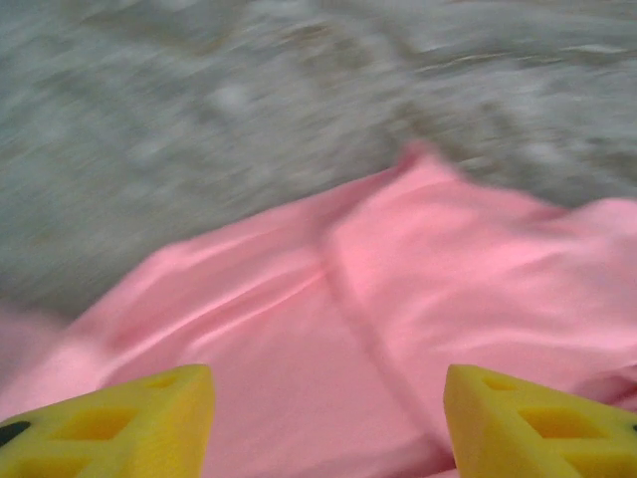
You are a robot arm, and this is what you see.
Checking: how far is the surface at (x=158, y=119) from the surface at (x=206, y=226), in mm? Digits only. 62
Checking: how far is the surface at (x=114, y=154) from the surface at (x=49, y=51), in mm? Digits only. 62
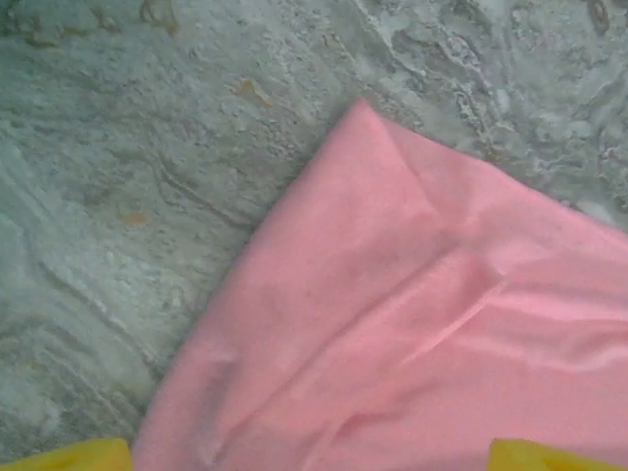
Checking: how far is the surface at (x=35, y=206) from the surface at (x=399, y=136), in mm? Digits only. 132
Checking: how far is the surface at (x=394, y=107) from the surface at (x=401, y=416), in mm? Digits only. 117
